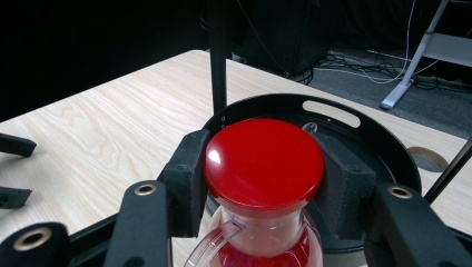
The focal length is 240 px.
The real-world width of the red lid at column 264, row 164 is close to 0.039 metres.
The distance between the lens and the red lid at column 264, row 164 is 0.079 metres.
